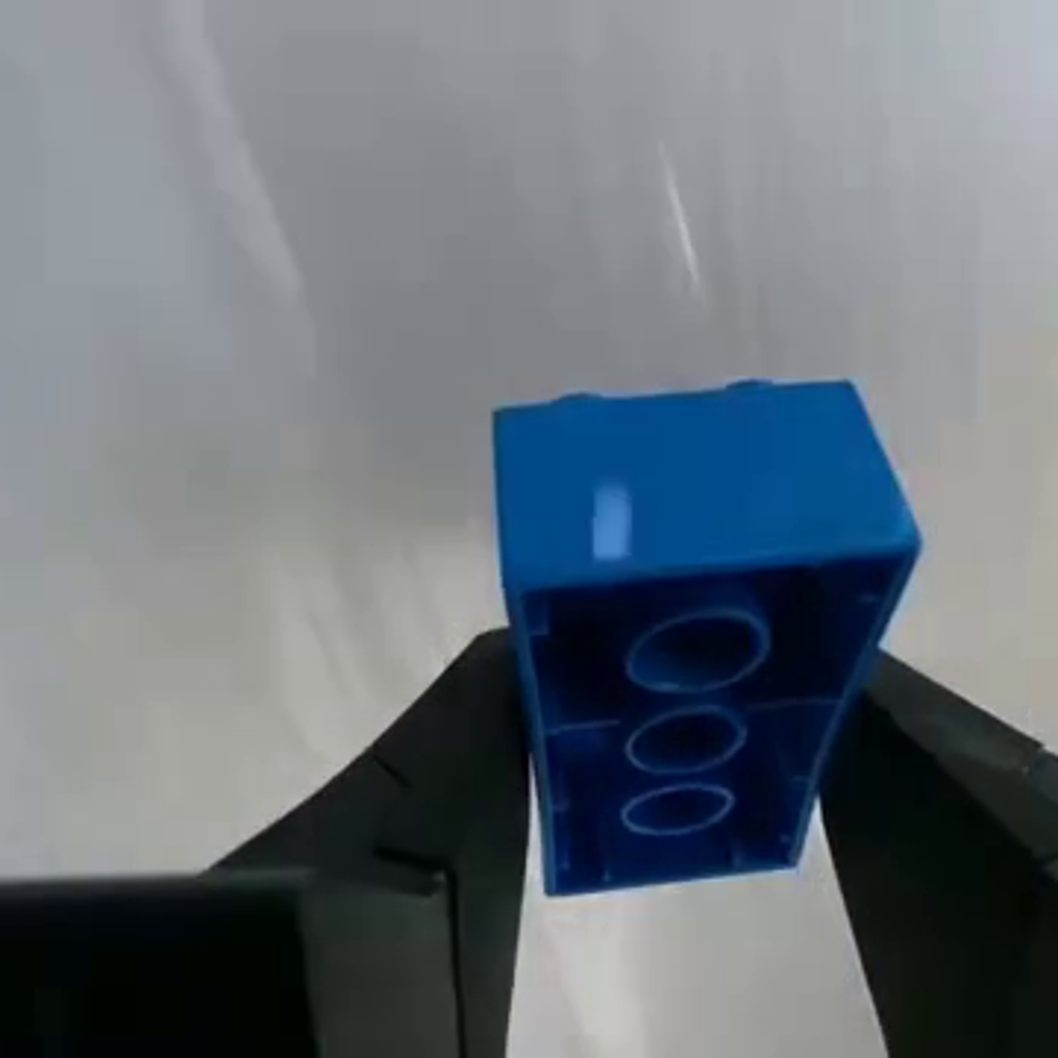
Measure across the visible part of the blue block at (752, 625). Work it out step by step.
Physical span: about 2.8 cm
Endpoints: (520, 651), (891, 610)
Span in the image = sqrt((891 - 520)^2 + (651 - 610)^2) = 373 px
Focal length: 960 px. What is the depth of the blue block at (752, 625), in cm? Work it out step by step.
Distance from the camera = focal length * physical span / span in the image = 960 * 2.8 / 373 = 7.2 cm
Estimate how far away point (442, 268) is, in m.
0.118
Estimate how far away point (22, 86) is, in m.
0.105
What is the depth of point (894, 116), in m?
0.119
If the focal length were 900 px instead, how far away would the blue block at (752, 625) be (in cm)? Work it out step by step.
Distance from the camera = focal length * physical span / span in the image = 900 * 2.8 / 373 = 6.8 cm
